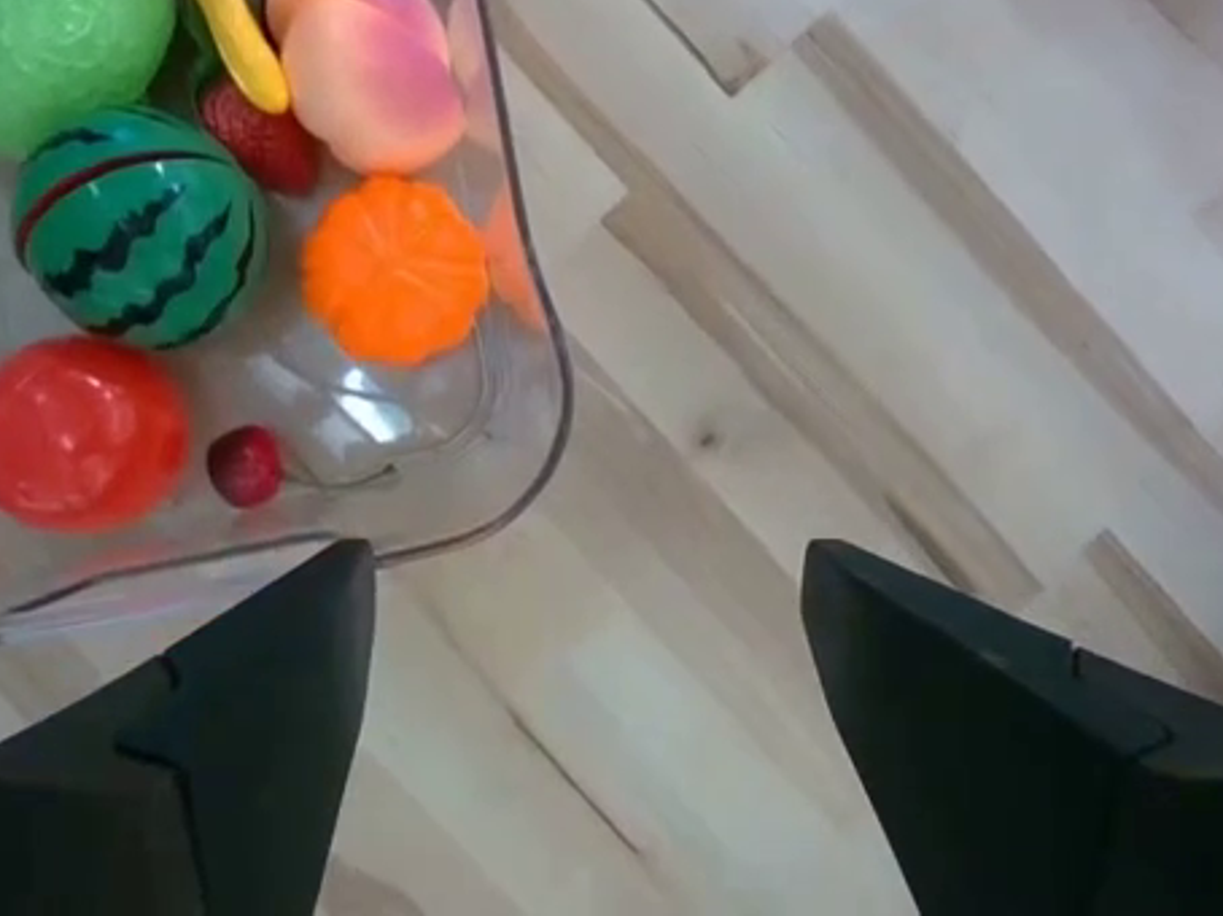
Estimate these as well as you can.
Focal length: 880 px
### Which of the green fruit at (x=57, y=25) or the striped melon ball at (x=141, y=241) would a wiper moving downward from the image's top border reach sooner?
The green fruit

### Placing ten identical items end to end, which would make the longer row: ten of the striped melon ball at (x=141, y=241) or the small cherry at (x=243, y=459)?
The striped melon ball

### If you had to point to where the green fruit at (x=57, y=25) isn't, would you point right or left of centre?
Right

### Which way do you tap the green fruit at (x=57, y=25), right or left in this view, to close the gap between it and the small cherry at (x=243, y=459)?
Right

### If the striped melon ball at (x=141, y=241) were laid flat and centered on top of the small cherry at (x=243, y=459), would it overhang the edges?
Yes

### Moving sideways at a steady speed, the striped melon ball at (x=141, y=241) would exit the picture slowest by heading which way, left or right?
Right

